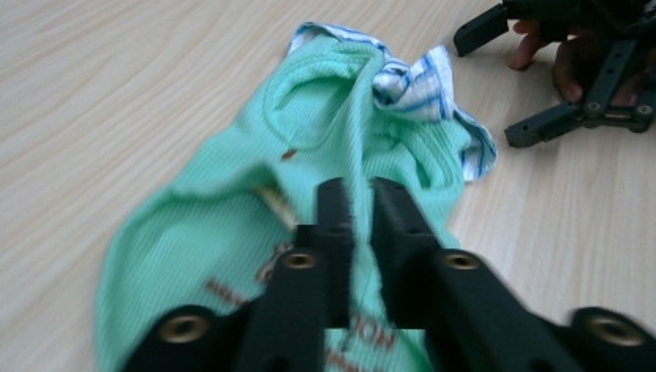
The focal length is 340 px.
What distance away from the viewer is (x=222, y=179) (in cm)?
17.2

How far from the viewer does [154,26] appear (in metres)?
0.234

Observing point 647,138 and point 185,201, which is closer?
point 185,201

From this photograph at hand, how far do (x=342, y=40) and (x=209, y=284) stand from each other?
16.6cm

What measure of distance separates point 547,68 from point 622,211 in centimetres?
13.7

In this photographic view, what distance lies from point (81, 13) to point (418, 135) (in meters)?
0.236

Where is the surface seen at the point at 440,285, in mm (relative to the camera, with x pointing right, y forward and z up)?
(21, 64, -19)

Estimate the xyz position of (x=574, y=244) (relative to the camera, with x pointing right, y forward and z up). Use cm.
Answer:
(14.6, 20.2, -3.5)

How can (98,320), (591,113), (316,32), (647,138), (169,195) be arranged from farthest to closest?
(647,138), (316,32), (591,113), (169,195), (98,320)

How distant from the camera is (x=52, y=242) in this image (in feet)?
0.494

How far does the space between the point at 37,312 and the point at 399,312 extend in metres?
0.147

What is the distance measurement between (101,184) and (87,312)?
0.062m

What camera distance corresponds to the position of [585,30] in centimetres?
25.1

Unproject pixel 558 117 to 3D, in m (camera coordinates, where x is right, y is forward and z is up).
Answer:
(0.140, 0.206, 0.041)

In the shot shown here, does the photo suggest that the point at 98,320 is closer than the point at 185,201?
Yes

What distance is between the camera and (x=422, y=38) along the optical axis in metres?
0.287

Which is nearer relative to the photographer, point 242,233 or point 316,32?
point 242,233

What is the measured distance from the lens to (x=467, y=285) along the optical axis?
0.060 m

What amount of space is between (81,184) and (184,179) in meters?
0.049

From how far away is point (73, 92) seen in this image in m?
0.194

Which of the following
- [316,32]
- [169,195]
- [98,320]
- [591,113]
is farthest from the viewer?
[316,32]

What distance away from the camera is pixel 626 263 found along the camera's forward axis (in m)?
0.202

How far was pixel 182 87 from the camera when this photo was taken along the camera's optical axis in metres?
0.210
